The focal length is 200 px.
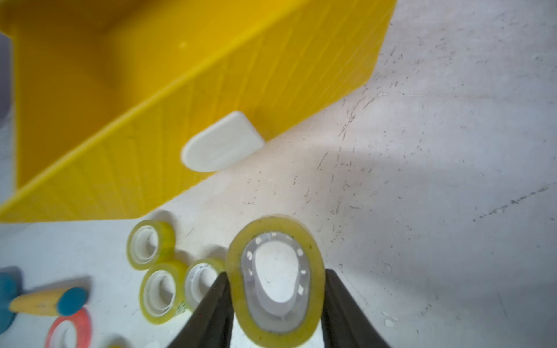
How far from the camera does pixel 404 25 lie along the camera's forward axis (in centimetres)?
20.4

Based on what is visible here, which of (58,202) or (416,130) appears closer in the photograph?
(58,202)

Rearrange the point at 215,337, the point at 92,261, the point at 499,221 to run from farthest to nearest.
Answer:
the point at 92,261 > the point at 499,221 > the point at 215,337

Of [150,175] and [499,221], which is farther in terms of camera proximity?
[499,221]

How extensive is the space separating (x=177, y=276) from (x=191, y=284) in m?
0.015

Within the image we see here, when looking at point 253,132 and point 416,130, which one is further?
point 416,130

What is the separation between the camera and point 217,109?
0.275 ft

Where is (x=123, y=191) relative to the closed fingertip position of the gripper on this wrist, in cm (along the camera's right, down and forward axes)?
(-8.1, -4.0, 0.8)

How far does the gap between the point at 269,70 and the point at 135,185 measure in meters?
0.088

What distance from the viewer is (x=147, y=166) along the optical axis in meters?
0.095

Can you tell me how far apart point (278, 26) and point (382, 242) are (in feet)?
0.540

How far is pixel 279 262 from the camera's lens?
0.586ft

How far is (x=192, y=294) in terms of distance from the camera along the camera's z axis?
0.180 meters

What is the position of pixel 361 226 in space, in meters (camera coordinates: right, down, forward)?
(0.074, 0.045, 0.168)

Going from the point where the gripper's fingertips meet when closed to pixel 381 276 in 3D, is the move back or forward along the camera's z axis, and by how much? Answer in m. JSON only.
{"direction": "forward", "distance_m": 0.060}

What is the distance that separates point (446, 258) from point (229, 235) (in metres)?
0.184

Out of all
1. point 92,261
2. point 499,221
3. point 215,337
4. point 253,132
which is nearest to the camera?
point 215,337

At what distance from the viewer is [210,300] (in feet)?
0.242

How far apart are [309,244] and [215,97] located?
2.73 inches

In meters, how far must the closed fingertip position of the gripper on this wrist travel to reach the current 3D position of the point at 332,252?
0.090

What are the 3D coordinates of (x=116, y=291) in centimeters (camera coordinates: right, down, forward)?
(-17.7, 12.6, 21.7)

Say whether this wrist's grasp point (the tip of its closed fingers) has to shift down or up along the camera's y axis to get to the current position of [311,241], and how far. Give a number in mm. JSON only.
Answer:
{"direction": "up", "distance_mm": 22}

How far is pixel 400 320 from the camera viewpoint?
0.478ft

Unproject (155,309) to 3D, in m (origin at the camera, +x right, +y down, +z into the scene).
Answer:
(-0.113, 0.123, 0.184)

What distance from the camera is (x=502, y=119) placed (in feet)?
0.527

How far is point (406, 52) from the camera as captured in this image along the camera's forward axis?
0.196 metres

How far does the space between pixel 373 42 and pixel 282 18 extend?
0.053 metres
